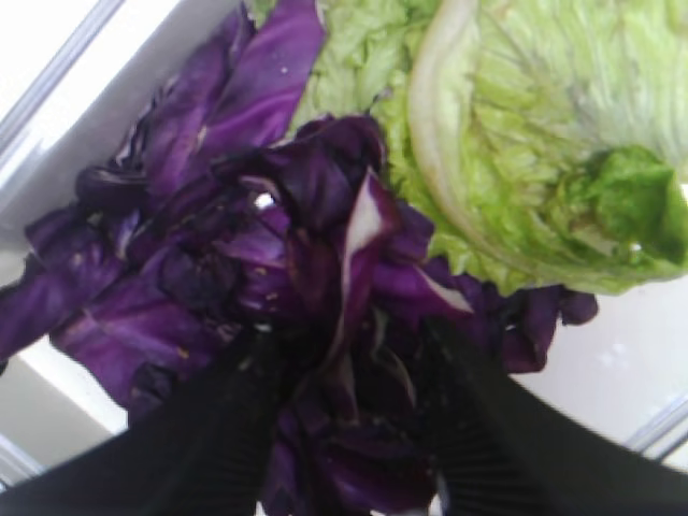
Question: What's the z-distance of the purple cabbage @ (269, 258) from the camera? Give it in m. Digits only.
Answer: 0.139

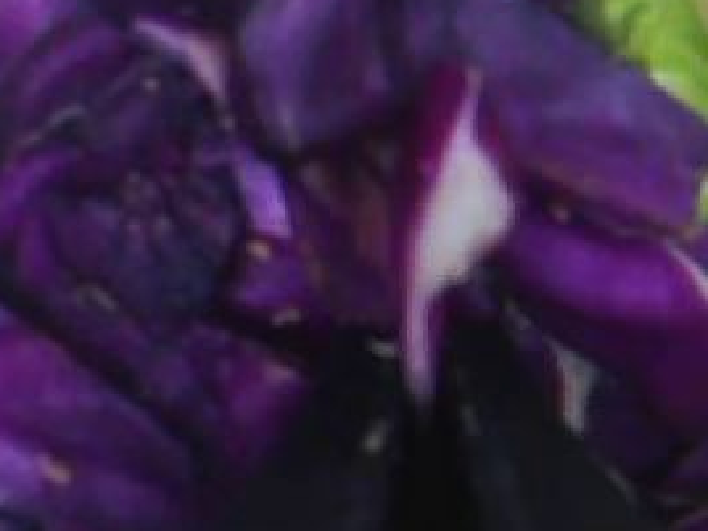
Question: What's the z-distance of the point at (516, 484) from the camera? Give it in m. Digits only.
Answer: 0.089

